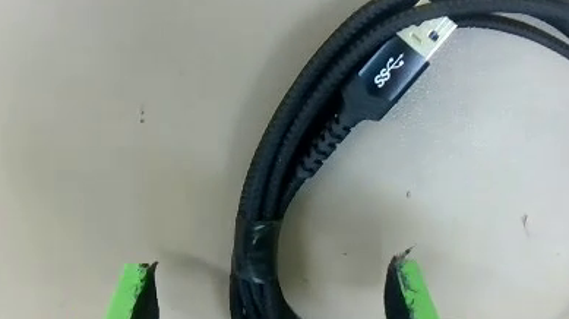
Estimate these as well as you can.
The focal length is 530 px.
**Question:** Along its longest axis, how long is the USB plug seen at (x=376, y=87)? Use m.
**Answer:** Approximately 0.038m.

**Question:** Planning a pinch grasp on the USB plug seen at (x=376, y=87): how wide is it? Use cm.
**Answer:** 1.2cm wide.

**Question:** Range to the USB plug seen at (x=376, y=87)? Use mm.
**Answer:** About 134mm.

